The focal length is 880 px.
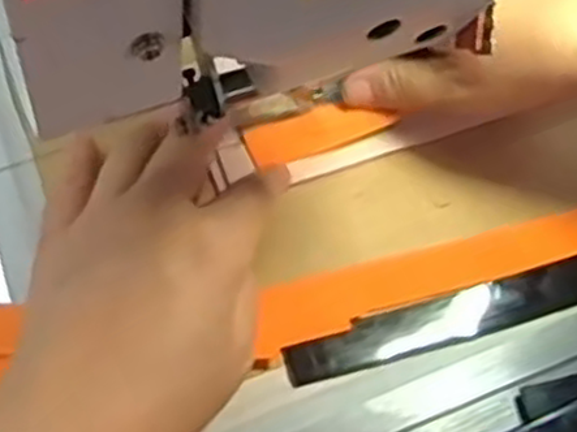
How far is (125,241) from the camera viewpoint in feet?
0.982

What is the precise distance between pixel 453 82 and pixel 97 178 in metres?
0.144

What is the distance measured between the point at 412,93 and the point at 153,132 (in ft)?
0.358

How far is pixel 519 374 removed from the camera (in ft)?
1.181

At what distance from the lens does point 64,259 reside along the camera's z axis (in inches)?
12.11

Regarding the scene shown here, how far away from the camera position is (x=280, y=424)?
0.339 metres

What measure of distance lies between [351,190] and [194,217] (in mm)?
103

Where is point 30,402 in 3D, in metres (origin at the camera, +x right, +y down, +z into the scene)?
(-0.078, 0.056, 0.272)

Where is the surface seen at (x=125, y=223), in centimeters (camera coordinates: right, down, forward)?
(-5.6, 0.2, 30.4)

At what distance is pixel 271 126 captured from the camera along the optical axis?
1.243ft

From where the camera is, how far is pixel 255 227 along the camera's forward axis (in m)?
0.320

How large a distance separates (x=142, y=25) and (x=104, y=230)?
0.103 meters

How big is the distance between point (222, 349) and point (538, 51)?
0.158 metres

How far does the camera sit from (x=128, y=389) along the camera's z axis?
27.5 centimetres

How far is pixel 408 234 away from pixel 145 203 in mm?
123

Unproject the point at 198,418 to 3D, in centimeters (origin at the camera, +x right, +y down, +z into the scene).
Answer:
(-3.0, 6.6, 29.7)

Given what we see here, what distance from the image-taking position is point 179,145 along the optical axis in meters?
0.324

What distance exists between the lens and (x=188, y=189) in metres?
0.320
